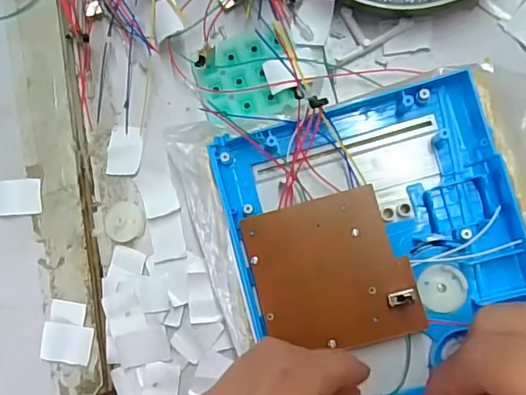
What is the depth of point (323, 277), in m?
0.246
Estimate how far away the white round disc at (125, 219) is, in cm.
29.9
